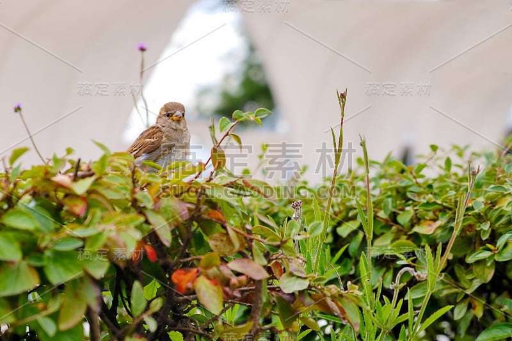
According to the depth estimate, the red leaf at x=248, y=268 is one hundred three centimetres from the camera.
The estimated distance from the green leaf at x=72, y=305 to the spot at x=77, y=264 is five centimetres.
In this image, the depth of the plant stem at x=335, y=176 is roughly one hundred thirteen centimetres.
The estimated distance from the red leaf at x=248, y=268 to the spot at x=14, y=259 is twenty-eight centimetres.
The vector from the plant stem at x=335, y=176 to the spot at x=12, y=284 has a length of forty-five centimetres.
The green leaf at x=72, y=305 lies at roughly ninety-six centimetres from the camera.
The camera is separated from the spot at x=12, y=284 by ninety-five centimetres.
